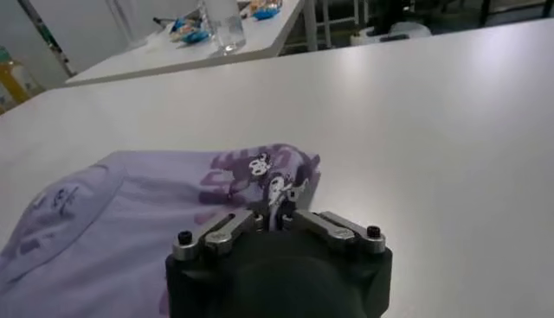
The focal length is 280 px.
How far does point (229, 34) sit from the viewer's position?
24.15 inches

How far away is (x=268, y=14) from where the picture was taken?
0.844 metres

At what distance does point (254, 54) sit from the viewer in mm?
618
